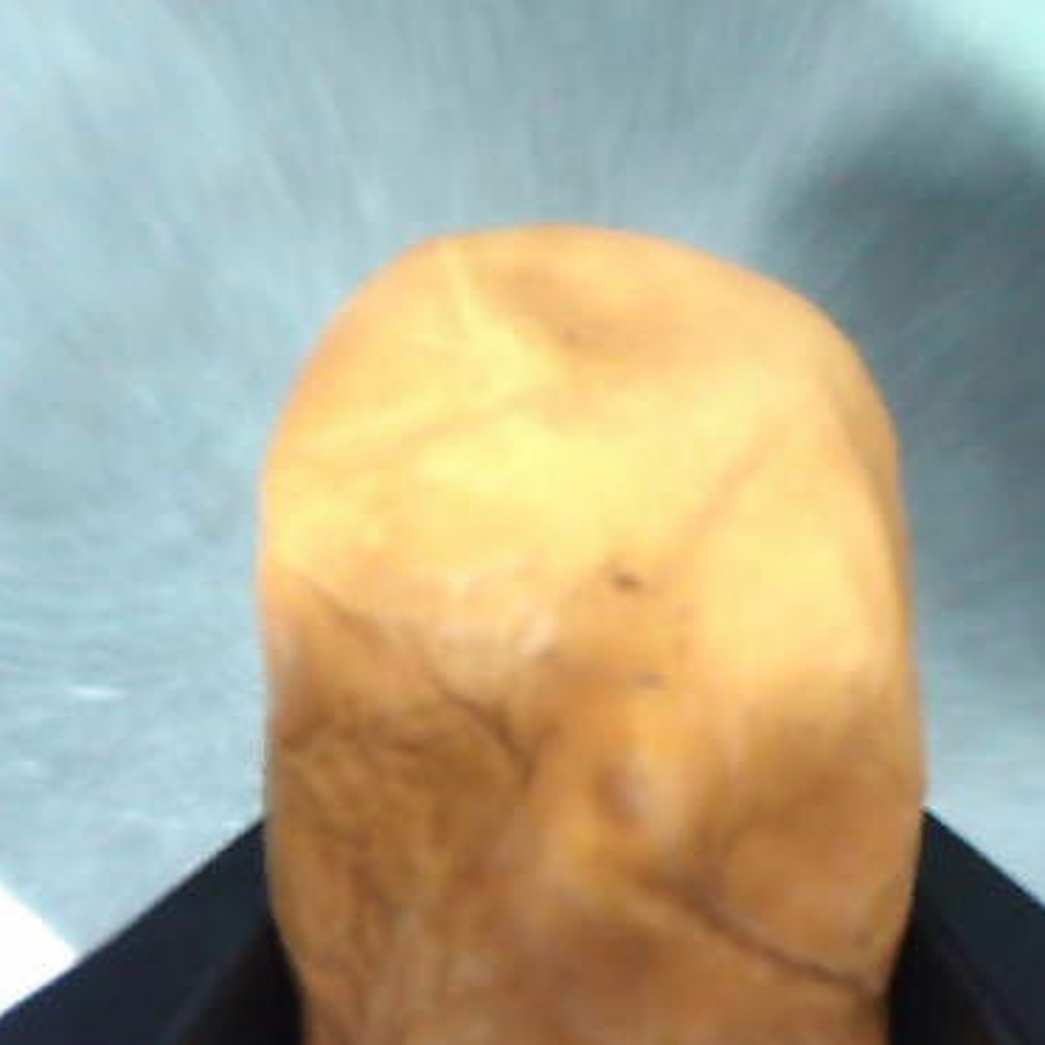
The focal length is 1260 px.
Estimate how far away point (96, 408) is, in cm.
22.7
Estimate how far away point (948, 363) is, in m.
0.201
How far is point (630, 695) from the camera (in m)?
0.074
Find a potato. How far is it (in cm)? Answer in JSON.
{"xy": [594, 757], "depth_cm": 7.2}
